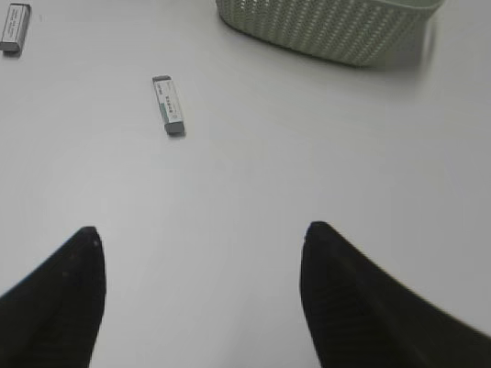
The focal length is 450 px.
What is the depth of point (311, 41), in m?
0.418
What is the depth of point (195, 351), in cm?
31.1
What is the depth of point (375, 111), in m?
0.421
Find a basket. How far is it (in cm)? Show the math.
Location: (344, 13)
Edge pixels: (220, 14), (430, 14)
Size in pixels = 430 - 220 = 210 px
Physical size ≈ 18.3 cm
Depth = focal length × physical size / size in pixels = 450 × 18.3 / 210 = 39.2 cm
